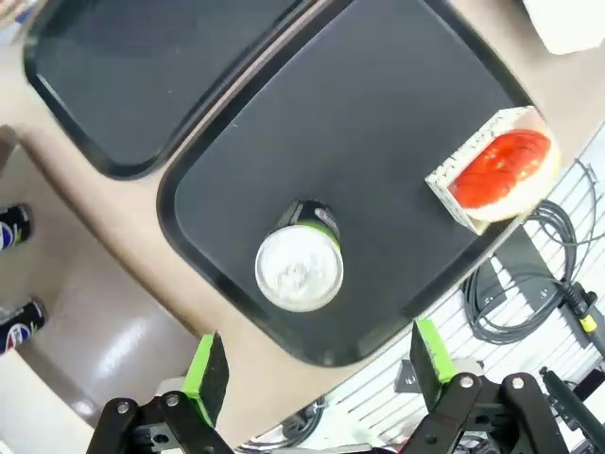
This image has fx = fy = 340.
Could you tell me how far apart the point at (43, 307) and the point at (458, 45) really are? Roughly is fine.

about 57 cm

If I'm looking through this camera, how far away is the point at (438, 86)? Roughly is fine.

about 27 cm

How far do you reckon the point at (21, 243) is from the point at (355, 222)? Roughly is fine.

about 41 cm

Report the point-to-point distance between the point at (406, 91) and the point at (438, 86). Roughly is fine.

about 3 cm

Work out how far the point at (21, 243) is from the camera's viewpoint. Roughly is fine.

about 33 cm

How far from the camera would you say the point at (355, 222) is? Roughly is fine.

about 31 cm

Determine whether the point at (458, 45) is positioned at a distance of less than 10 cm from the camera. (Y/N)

N

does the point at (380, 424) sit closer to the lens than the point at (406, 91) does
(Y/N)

N

